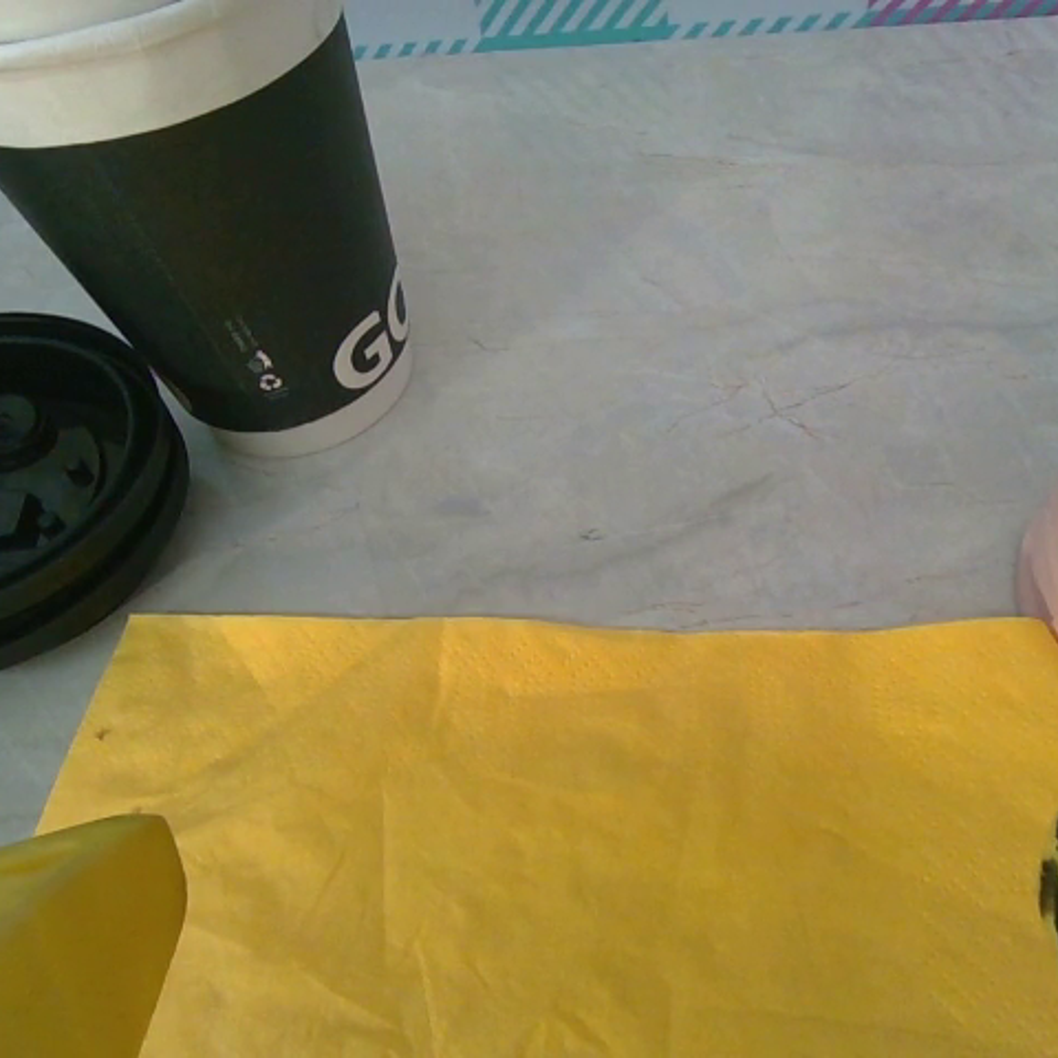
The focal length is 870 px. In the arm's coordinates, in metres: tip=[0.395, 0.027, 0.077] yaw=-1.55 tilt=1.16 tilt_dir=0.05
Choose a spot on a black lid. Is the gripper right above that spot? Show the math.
Black lid: at (45, 463)
Spot straight below the gripper: (641, 992)
Gap right in the image ≈ -0.138 m
Gap up in the image ≈ 0.113 m
Image right, in the arm's axes = (cos(yaw), sin(yaw)) = (cos(-1.55), sin(-1.55)) = (0.021, -1.000)
Image up, in the arm's axes = (-sin(yaw), cos(yaw)) = (1.000, 0.021)
Move = gap right · image right + gap up · image up = -0.138 · (0.021, -1.000) + 0.113 · (1.000, 0.021) = (0.110, 0.140) m
Target = tip + move = (0.395, 0.027) + (0.110, 0.140) = (0.505, 0.167) m
Distance to move = √(0.110² + 0.140²) = 0.178 m
Lined up (within 0.02 m)? 0.178 ≥ 0.02, so no
